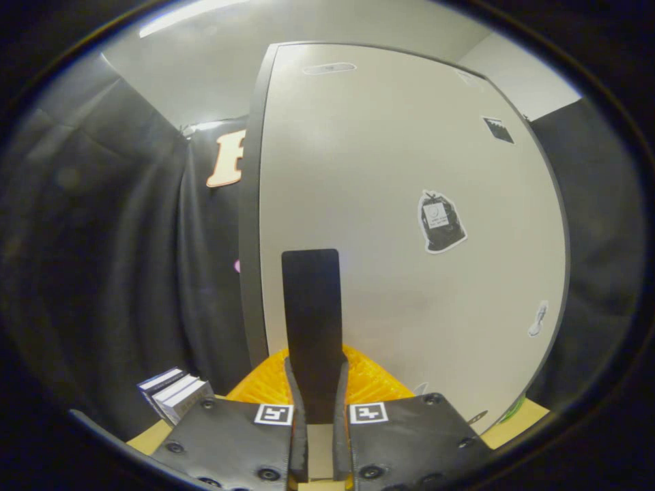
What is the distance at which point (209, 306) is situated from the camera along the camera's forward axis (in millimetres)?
658

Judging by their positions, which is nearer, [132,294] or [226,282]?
[132,294]

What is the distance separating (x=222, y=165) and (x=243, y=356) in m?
0.797

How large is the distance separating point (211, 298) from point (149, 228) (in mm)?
346

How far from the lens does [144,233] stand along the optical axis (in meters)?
0.536

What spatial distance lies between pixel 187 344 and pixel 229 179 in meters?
0.728

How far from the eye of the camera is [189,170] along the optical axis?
2.397 ft

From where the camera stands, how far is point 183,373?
1.080ft

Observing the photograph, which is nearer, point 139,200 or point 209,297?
point 139,200

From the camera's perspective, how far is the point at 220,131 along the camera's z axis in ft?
2.582

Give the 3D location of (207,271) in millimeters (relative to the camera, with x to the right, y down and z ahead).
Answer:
(-404, 99, 675)

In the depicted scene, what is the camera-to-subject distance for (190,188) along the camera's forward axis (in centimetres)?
71.4

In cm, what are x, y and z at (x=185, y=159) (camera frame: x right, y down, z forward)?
(-59.5, -43.0, 74.5)

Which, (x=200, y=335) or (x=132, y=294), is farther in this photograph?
(x=200, y=335)

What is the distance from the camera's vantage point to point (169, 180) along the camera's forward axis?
25.83 inches

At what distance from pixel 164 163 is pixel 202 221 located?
31.6 centimetres

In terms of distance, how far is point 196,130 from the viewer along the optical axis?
0.777 metres

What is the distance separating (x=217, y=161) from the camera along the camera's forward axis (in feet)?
2.385

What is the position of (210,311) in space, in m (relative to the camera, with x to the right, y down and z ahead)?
(-0.397, 0.254, 0.656)

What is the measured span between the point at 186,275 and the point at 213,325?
221 mm

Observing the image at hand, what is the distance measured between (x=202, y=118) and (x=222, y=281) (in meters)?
0.896
